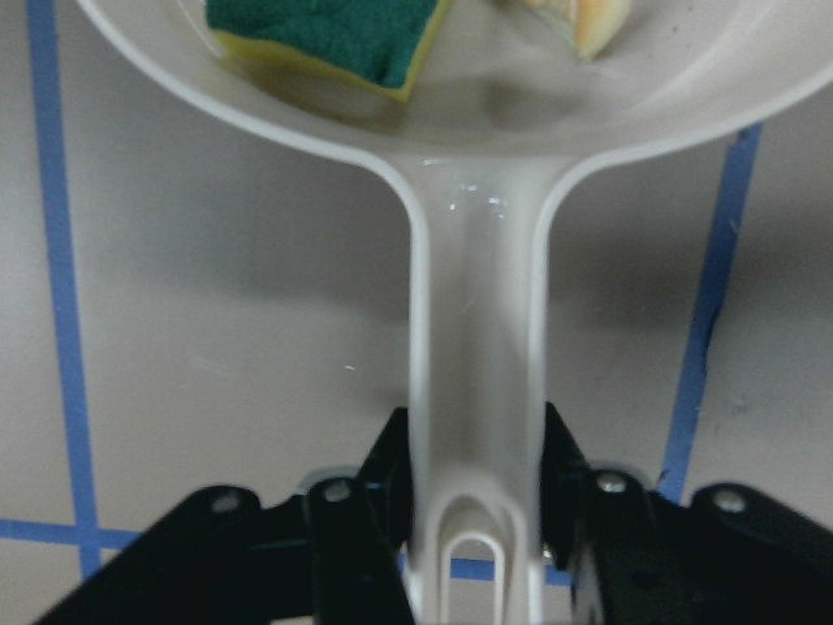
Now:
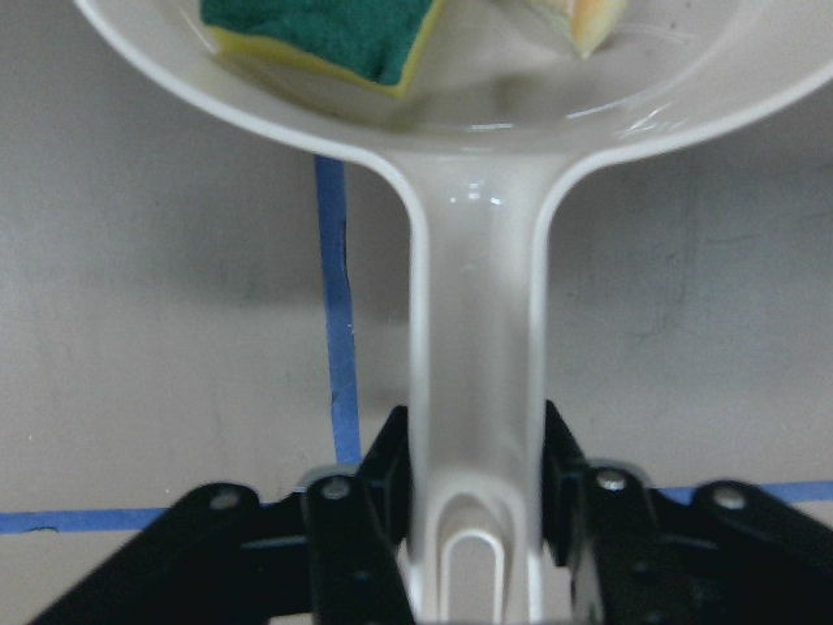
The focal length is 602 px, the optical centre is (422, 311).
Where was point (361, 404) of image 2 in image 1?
hidden
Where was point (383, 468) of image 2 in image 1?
on the gripper
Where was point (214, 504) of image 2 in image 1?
on the gripper
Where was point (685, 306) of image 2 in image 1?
out of view
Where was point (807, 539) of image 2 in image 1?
on the gripper
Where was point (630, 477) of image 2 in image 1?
on the gripper
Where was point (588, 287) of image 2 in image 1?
out of view
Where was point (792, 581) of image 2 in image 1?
on the gripper
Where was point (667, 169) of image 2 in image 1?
out of view
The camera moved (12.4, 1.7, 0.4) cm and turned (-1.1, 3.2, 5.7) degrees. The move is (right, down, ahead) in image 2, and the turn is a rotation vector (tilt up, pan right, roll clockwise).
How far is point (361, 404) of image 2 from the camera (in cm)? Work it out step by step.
In image 1: hidden, so can't triangulate
Depth ≈ 22.9 cm
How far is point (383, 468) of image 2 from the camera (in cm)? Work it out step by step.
In image 1: it moves with the camera, so can't triangulate
Depth ≈ 12.0 cm
